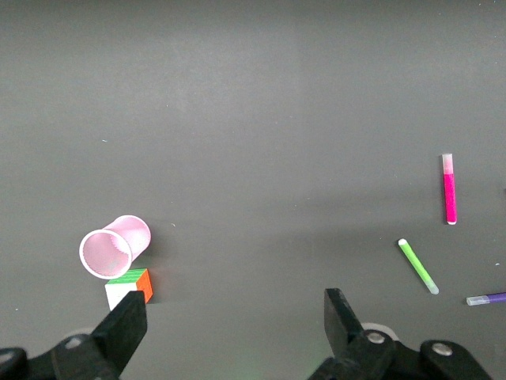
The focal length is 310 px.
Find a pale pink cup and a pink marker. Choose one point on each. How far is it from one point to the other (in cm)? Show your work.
Pale pink cup: at (114, 246), depth ≈ 57.5 cm
Pink marker: at (451, 188), depth ≈ 55.0 cm
Offset in the image plane ≈ 63.0 cm
Depth offset = 57.5 - 55.0 = 2.5 cm
Distance = √(offset in the image plane² + depth offset²) = √(63.0² + 2.5²) = 63.0 cm
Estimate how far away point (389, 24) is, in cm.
50.5
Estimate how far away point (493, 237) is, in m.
0.574
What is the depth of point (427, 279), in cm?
58.7
